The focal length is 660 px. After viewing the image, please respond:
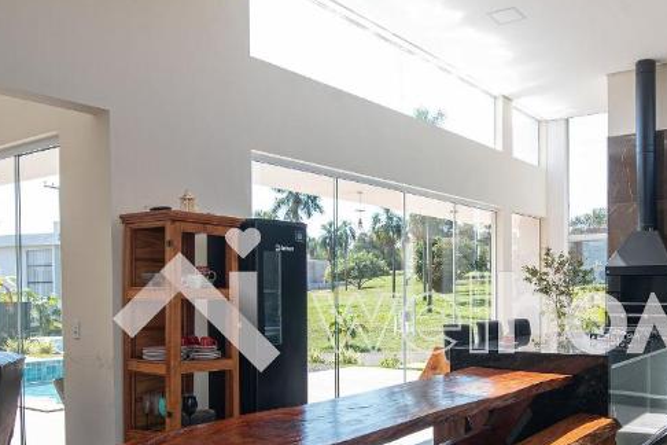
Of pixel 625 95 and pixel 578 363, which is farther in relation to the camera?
pixel 625 95

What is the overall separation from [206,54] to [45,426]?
3.10 meters

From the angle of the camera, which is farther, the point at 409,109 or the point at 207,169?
the point at 409,109

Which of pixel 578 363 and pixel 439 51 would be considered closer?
pixel 578 363

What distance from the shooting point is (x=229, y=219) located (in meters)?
4.62

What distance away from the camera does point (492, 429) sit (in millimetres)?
3205

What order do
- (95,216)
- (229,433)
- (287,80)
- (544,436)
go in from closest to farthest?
1. (229,433)
2. (544,436)
3. (95,216)
4. (287,80)

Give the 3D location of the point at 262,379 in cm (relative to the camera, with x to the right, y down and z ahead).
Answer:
(-47, 109, 460)

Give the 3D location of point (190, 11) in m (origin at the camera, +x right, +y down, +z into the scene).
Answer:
(-0.93, -1.41, 4.96)

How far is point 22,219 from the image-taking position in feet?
17.3

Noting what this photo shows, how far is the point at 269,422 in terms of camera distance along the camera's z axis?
2.56m

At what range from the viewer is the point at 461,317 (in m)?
8.03

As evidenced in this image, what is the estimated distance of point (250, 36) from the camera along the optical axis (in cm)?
542

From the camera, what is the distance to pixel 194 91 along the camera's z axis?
493 cm

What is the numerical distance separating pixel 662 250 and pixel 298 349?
13.8 ft

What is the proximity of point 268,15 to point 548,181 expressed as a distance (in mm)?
5304

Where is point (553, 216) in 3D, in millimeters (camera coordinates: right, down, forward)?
(3217, -93, 9331)

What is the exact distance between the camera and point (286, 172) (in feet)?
19.0

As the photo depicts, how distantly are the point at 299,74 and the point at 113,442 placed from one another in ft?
10.4

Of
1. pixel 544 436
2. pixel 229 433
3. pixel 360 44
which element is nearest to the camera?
pixel 229 433

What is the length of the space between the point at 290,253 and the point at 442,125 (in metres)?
3.53

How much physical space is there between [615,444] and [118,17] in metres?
4.03

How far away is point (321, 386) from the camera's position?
19.5 ft
